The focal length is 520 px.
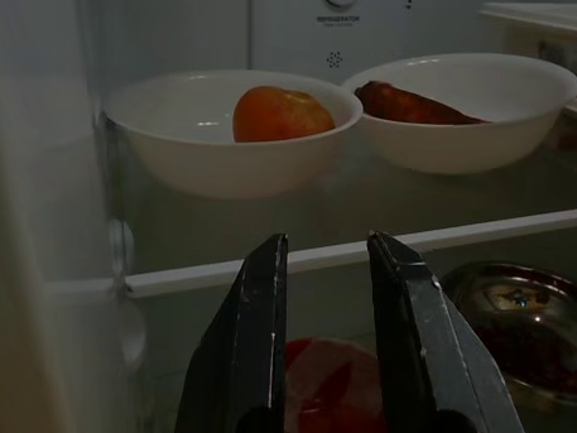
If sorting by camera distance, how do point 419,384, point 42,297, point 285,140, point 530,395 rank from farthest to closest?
point 530,395 > point 285,140 > point 42,297 > point 419,384

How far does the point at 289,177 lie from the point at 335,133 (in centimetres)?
3.7

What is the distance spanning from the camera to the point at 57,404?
0.339 feet

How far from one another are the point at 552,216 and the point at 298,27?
289 mm

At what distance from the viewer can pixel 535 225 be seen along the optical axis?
1.054 ft

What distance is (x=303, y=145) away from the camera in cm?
28.5

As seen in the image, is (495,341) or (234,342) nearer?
(234,342)

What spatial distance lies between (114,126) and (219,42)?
213mm

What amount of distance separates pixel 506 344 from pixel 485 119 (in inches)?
8.86

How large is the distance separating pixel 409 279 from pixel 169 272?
190mm

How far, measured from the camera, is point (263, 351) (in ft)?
0.243

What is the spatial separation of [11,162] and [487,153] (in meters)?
0.303

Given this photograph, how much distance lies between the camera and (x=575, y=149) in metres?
0.375

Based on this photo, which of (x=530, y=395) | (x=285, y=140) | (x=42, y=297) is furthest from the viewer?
(x=530, y=395)

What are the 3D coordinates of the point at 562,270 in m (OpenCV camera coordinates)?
(0.290, 0.057, 0.539)

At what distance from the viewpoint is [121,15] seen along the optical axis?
0.436 meters

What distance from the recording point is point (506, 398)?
0.222 ft

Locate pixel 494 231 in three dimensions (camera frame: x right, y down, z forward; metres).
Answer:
(0.126, 0.009, 0.313)

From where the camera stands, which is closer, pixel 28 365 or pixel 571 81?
pixel 28 365

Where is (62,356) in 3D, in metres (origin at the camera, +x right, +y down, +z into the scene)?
(-0.045, 0.028, 0.104)

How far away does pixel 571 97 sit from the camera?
1.050 ft

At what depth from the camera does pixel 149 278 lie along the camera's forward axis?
0.252m
